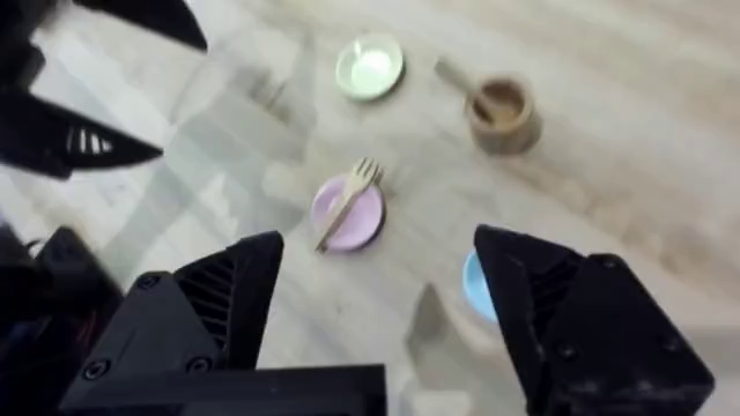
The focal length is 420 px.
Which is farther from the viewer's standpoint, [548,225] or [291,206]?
[291,206]

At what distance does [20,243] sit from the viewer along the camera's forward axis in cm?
58.0

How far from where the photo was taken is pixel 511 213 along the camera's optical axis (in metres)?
0.40

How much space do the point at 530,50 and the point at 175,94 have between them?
45.4 cm

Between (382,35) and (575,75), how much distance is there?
20.9cm

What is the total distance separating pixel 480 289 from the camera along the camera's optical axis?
0.38 m

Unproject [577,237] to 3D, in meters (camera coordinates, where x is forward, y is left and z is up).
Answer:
(0.374, -0.179, -0.032)

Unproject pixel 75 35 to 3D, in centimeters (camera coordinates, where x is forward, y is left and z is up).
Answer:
(67.8, 48.1, 26.8)

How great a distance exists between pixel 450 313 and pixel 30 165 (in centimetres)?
33.7

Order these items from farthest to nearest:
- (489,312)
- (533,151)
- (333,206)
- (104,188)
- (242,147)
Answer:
(104,188) > (242,147) > (333,206) > (533,151) > (489,312)

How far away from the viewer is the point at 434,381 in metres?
0.38

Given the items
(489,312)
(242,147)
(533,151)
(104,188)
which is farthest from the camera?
(104,188)

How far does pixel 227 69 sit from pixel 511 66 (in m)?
0.36

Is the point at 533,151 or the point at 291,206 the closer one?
the point at 533,151

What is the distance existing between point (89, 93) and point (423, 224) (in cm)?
55.3

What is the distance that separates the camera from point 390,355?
0.40 meters

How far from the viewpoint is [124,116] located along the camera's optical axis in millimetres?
595

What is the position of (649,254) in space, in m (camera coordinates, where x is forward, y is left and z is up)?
(0.353, -0.230, -0.045)

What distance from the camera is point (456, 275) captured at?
39.8 cm

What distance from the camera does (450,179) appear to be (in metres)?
0.42

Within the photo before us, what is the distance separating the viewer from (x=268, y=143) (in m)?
0.51

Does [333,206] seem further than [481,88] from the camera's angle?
Yes

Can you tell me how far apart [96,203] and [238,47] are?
0.28 meters
